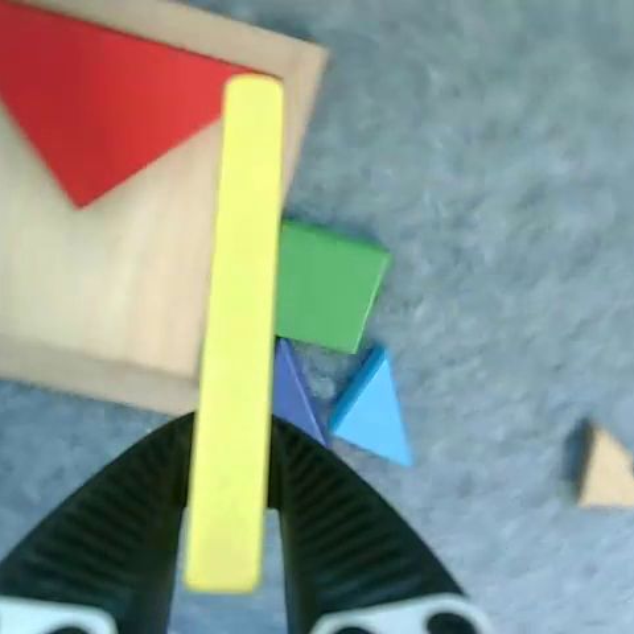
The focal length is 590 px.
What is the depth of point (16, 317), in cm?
19.9
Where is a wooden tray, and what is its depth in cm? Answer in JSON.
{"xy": [28, 346], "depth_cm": 20.2}
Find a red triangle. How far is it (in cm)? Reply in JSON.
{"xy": [95, 111], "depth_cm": 16.5}
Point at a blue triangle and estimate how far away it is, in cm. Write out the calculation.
Location: (370, 403)
Edge pixels: (327, 421), (399, 404)
Apparent size = sqrt((399 - 327)**2 + (421 - 404)**2) = 74 px
Real size ~ 2.5 cm
Depth = focal length * real size / apparent size = 590 * 2.5 / 74 = 19.9 cm
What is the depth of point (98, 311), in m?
0.197
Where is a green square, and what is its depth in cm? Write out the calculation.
Location: (325, 284)
Edge pixels: (310, 343), (339, 232)
Apparent size = sqrt((339 - 310)**2 + (343 - 232)**2) = 115 px
Real size ~ 3.7 cm
Depth = focal length * real size / apparent size = 590 * 3.7 / 115 = 19.0 cm
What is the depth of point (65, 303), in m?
0.196
